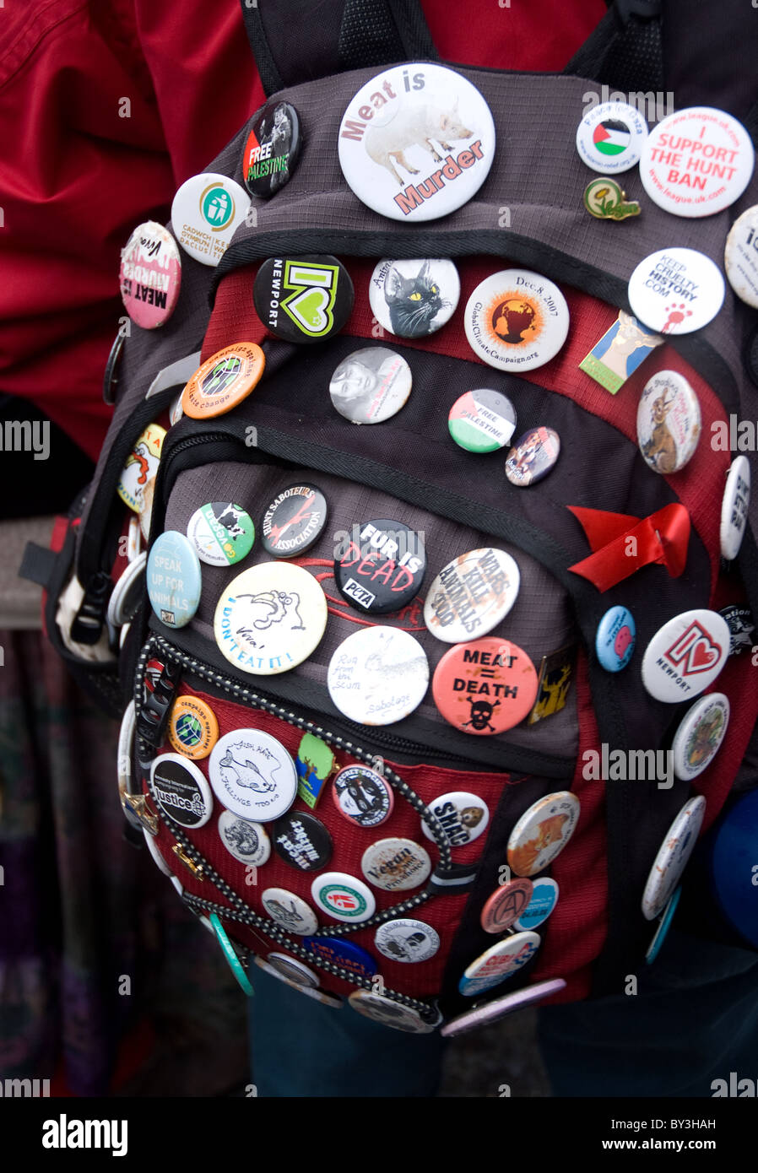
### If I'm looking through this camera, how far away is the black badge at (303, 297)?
0.54m or so.

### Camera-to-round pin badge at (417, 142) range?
Around 0.53m.

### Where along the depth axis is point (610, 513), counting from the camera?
I'd say 0.52m.

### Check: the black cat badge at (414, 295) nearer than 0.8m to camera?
Yes.

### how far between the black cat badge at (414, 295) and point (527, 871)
I'd say 0.22m.

